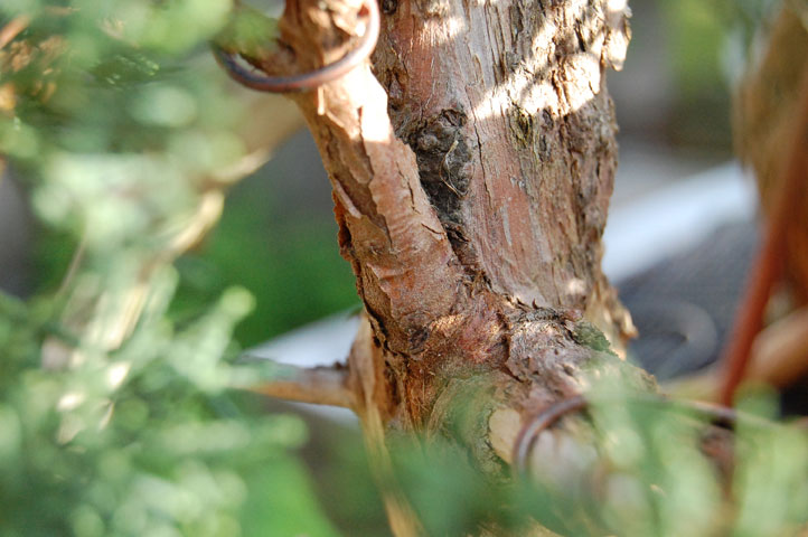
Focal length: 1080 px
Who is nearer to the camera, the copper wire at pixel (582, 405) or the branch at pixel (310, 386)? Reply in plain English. In this photo, of the copper wire at pixel (582, 405) and the branch at pixel (310, 386), the one closer to the camera is the copper wire.
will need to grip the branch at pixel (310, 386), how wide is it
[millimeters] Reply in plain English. The branch at pixel (310, 386) measures 7 millimeters across.
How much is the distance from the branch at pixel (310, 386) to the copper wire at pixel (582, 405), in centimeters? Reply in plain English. Straight-line distance, the branch at pixel (310, 386) to the copper wire at pixel (582, 405): 8.0 centimeters.
